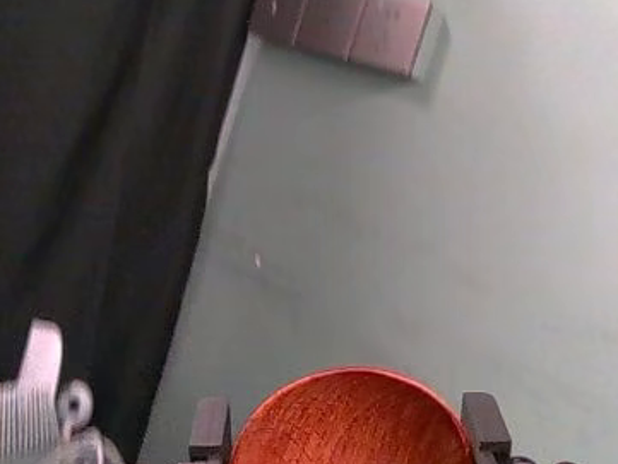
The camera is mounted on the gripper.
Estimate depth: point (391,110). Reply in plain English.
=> The distance from the camera to point (391,110) is 820 mm.
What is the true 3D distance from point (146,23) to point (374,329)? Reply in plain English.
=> The distance of point (146,23) from point (374,329) is about 489 mm.
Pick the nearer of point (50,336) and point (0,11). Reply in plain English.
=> Between point (50,336) and point (0,11), the one that comes first in depth is point (50,336).
